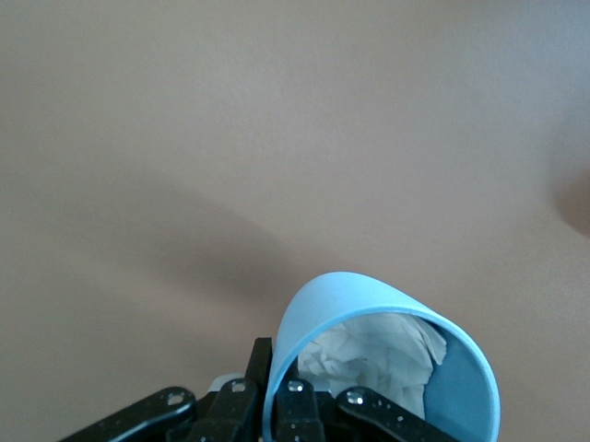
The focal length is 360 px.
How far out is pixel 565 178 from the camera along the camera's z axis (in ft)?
0.92

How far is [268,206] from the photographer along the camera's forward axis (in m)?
0.28

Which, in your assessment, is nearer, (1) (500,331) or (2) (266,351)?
(2) (266,351)

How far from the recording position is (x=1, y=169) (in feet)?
0.88

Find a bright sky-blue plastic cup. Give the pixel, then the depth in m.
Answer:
[464, 387], 0.131 m

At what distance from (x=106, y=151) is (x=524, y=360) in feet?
1.23

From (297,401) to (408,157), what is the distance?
0.21 metres

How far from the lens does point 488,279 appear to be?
11.29 inches

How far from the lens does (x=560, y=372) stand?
0.30 meters

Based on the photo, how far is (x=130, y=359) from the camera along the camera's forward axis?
288mm

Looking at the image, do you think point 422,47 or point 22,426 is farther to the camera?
point 22,426

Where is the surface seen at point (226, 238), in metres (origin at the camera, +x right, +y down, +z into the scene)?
(-0.056, 0.010, 0.279)

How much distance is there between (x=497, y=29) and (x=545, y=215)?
148mm

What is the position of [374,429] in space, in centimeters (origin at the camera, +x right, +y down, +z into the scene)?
(2.1, 5.6, 9.6)

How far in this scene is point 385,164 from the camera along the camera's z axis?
0.903 feet

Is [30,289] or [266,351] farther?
[30,289]

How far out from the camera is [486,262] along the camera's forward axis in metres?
0.28

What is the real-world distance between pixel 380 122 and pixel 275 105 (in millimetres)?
81
